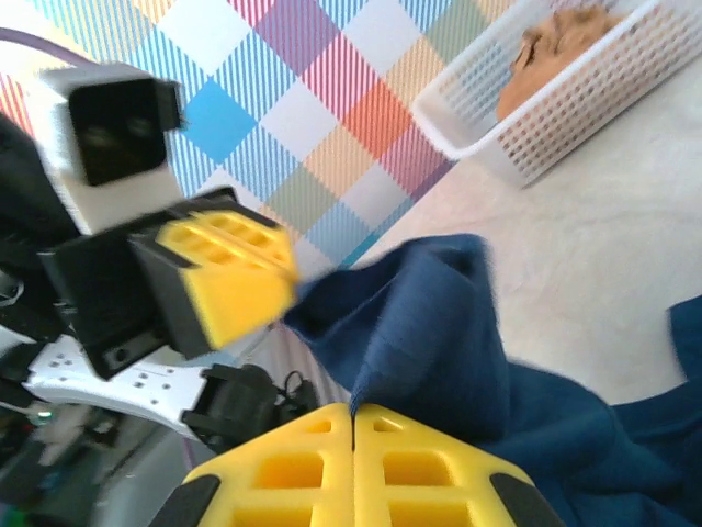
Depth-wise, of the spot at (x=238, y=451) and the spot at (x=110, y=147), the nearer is the spot at (x=238, y=451).
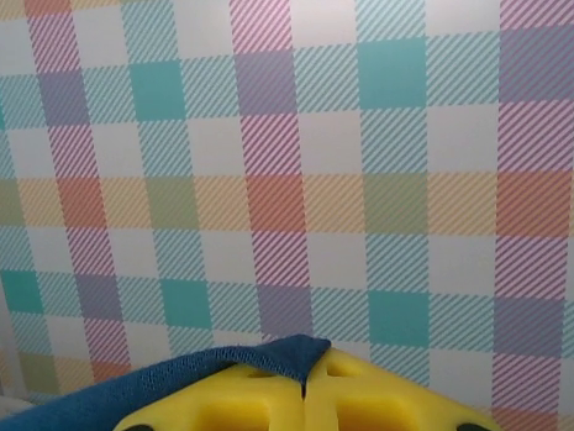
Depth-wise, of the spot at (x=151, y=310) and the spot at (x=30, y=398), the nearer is the spot at (x=151, y=310).
